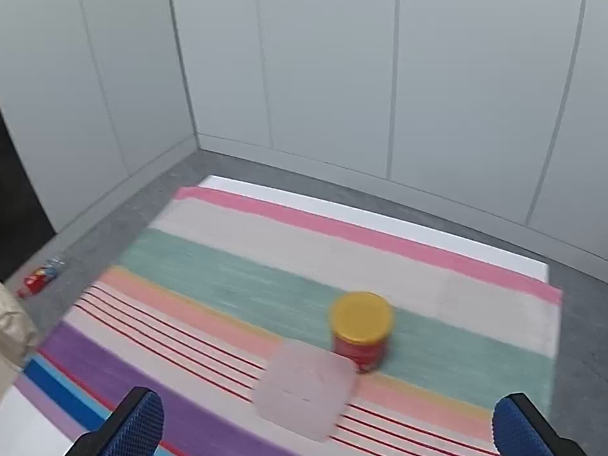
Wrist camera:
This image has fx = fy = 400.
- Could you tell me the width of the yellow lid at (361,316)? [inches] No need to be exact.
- approximately 2 inches
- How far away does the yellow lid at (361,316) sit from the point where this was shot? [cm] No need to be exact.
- approximately 35 centimeters
